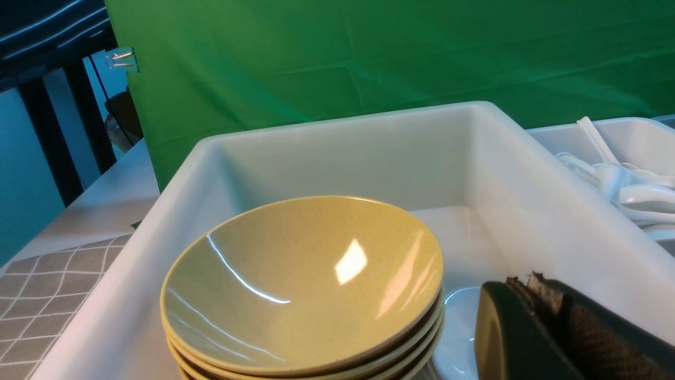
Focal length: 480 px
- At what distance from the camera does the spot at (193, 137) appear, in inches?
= 27.5
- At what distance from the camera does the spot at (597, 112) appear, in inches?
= 27.1
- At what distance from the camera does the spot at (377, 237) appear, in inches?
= 16.5
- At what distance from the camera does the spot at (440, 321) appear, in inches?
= 13.1
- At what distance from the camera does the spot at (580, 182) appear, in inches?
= 16.6
